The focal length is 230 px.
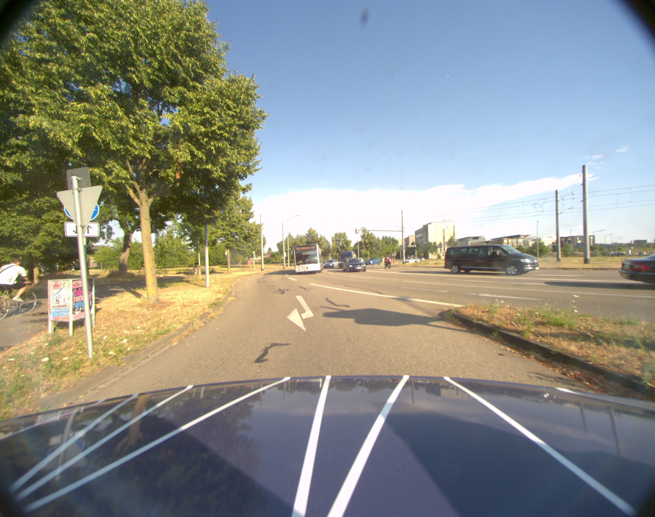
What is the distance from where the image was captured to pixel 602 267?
8.62 meters

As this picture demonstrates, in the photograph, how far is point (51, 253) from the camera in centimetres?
1416

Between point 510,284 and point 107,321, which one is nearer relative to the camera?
point 107,321

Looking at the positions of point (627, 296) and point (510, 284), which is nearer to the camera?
point (627, 296)

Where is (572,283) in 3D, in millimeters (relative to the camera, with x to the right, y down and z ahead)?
(10767, 977, 10172)

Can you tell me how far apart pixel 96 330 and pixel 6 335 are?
2.08 meters

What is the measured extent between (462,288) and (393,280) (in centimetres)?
447

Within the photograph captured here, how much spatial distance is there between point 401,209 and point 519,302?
30771 mm

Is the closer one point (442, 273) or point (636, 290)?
point (636, 290)

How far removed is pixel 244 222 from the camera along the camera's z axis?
2479cm

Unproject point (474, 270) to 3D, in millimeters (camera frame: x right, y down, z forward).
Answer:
(9835, 645, 15482)

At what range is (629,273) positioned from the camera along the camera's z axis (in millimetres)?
8044

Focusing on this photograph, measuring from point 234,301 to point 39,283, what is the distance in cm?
1536

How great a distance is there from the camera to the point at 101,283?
17.3 meters

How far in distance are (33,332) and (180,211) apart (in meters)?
6.56

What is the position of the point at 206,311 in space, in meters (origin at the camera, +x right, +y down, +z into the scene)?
(-3.90, 1.61, 7.33)

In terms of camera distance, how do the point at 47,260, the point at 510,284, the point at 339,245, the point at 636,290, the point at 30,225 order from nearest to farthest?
1. the point at 636,290
2. the point at 510,284
3. the point at 30,225
4. the point at 47,260
5. the point at 339,245

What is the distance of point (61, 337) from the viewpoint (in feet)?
17.4

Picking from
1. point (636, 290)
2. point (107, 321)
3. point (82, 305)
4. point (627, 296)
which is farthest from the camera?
point (636, 290)

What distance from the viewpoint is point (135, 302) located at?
9.71 m

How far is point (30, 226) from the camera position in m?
13.2

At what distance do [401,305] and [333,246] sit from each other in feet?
179

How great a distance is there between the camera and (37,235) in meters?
14.5
